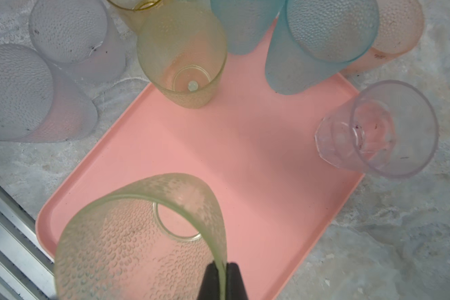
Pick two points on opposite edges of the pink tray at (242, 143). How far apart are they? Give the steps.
Real size ≈ 27.3 cm
Opposite edges: (124, 112), (311, 249)
Size in pixels = √((311 - 124)² + (249 - 112)²) = 232 px
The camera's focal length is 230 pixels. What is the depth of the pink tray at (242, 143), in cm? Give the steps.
Distance = focal length · real size / size in pixels = 230 · 27.3 / 232 = 27.1 cm
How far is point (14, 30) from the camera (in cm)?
29.2
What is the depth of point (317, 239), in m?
0.271
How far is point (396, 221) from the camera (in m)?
0.293
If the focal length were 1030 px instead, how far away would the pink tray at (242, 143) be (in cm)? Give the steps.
Distance = focal length · real size / size in pixels = 1030 · 27.3 / 232 = 121.2 cm
